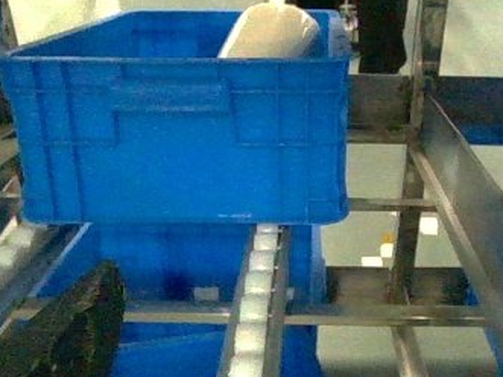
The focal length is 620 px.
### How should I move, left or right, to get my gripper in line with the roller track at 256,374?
left

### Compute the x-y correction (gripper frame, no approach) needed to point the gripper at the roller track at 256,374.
5.5 centimeters to the left / 26.6 centimeters down

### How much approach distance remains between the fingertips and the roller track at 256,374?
about 19.5 centimeters

